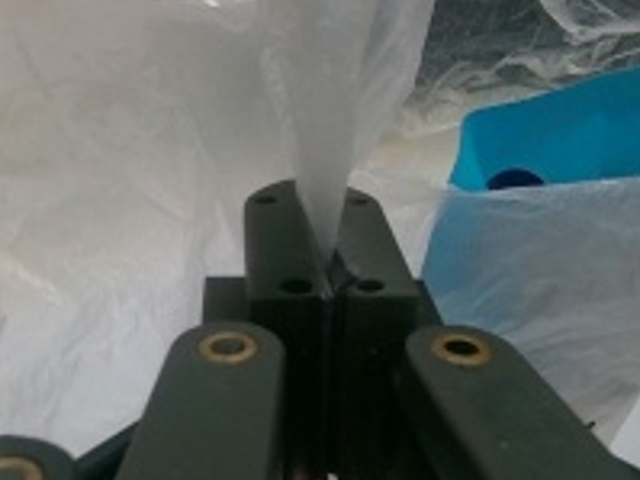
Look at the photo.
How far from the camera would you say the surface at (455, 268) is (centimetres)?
14.1 centimetres

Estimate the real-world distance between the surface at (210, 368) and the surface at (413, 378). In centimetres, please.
2.2 centimetres

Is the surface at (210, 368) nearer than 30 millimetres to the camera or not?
no

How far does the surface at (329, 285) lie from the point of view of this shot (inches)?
3.7 inches

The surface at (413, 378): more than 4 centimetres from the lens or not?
yes

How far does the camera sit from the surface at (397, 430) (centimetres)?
8.7 centimetres

